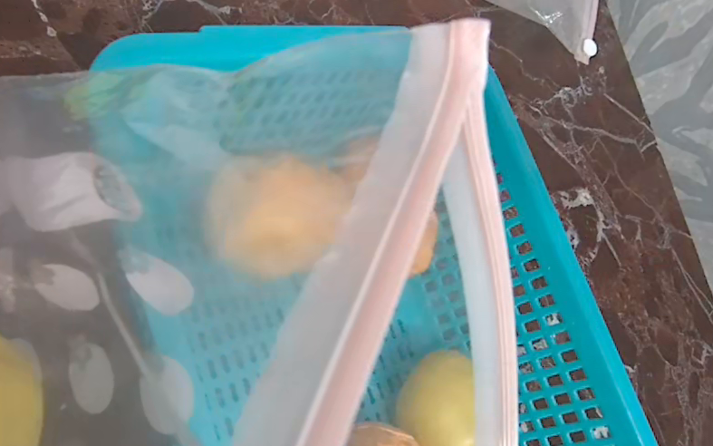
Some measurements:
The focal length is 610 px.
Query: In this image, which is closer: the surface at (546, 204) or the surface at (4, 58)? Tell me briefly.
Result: That's the surface at (4, 58).
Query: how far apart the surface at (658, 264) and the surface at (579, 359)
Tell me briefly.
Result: Roughly 13.3 inches in a straight line.
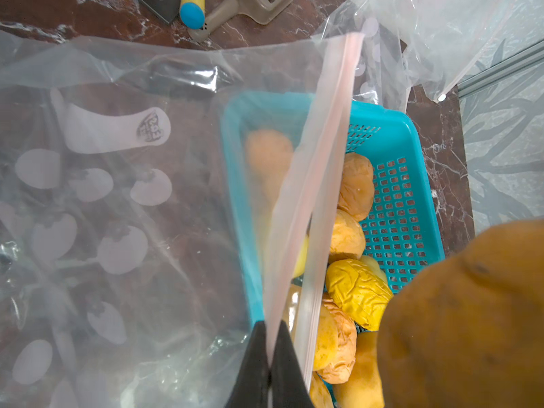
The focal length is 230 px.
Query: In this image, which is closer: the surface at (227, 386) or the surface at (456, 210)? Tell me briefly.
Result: That's the surface at (227, 386).
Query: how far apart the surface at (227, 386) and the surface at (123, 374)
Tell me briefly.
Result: Roughly 3.9 inches in a straight line.
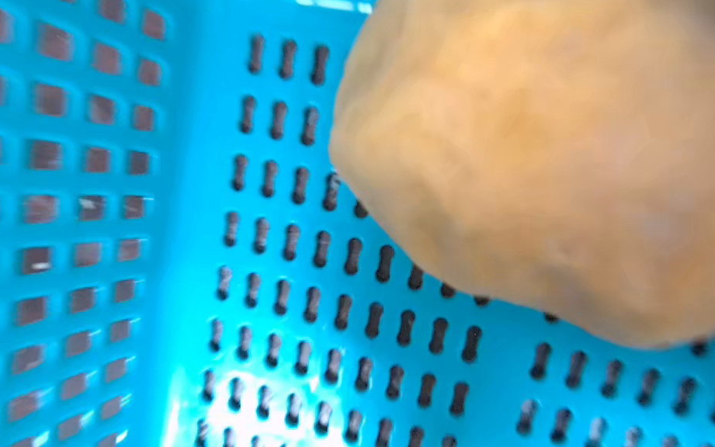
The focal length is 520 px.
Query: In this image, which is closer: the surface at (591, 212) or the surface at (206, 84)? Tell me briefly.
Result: That's the surface at (591, 212).
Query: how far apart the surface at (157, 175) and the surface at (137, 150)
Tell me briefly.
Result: Roughly 0.4 inches in a straight line.
